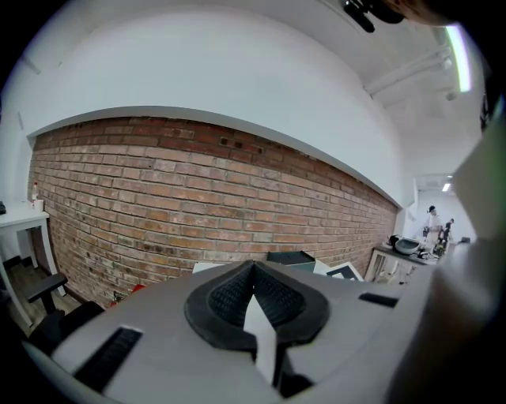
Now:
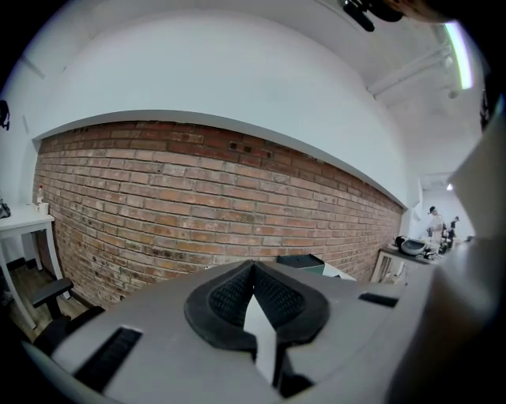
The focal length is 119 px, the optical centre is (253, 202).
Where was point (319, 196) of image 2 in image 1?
[311, 193]
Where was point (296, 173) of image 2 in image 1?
[287, 169]
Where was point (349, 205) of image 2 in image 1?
[342, 203]
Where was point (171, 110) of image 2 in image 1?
[162, 106]
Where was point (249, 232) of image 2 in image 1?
[239, 228]
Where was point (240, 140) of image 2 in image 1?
[231, 135]
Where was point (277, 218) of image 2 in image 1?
[268, 214]
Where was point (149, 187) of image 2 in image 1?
[141, 182]
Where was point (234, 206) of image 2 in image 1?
[224, 201]
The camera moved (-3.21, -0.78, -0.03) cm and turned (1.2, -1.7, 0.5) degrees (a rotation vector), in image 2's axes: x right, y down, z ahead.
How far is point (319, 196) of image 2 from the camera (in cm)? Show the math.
In image 1: (311, 193)
Lens distortion: small
Without the rotation = (311, 193) rotated by (-1.2, 1.7, -0.5) degrees = (315, 195)
Parallax in x = 315 − 319 = -4 px, too small to triangulate
Depth ≈ 72.1 cm
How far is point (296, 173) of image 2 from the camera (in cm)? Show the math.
In image 1: (287, 169)
Lens distortion: small
Without the rotation = (287, 169) rotated by (-1.2, 1.7, -0.5) degrees = (290, 171)
Parallax in x = 290 − 296 = -6 px, too small to triangulate
Depth ≈ 67.0 cm
